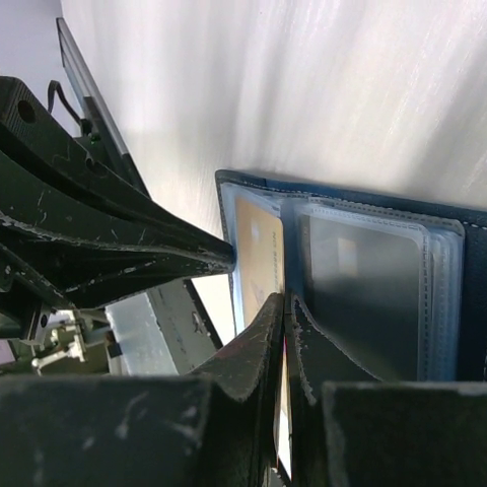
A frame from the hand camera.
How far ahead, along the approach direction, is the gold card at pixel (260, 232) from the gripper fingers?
3.0 cm
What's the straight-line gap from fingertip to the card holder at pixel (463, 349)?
6.8 cm
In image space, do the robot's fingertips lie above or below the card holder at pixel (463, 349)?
above
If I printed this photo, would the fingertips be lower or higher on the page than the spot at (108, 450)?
higher
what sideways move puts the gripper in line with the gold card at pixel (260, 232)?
1.1 cm to the left
